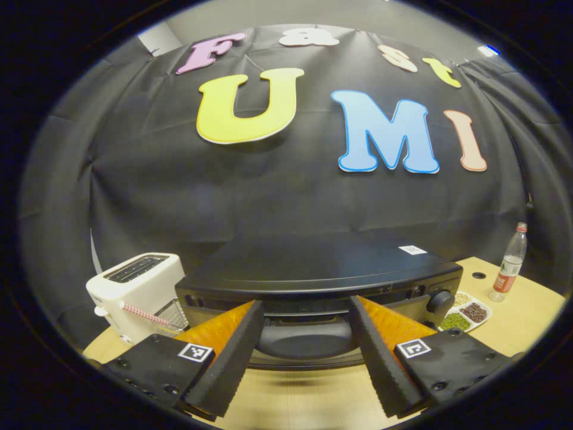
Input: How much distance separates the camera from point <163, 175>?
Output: Around 48.5 centimetres
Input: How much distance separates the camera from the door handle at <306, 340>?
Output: Around 11.1 centimetres
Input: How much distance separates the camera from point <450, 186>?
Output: Around 46.9 centimetres
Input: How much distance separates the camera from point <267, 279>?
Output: Around 19.8 centimetres
